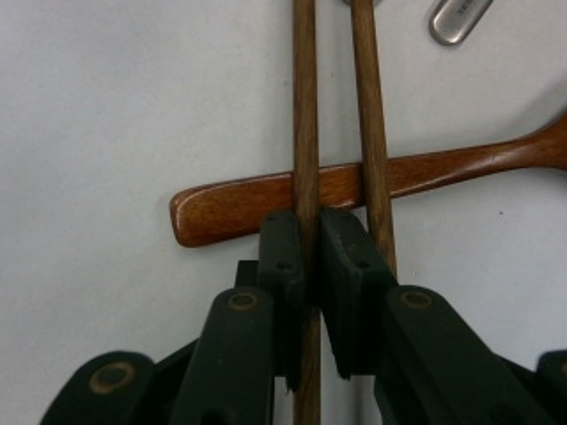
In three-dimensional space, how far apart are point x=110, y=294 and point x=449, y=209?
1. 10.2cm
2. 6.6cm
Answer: 1. 10.2cm
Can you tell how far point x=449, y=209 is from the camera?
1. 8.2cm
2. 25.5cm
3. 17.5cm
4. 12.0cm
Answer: 4. 12.0cm
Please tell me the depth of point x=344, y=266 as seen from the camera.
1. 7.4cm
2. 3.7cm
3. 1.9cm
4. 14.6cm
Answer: 1. 7.4cm
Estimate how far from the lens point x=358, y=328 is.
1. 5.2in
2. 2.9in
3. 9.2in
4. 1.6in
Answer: 2. 2.9in
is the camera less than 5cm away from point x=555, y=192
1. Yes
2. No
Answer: 2. No
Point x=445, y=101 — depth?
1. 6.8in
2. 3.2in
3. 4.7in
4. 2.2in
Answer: 3. 4.7in
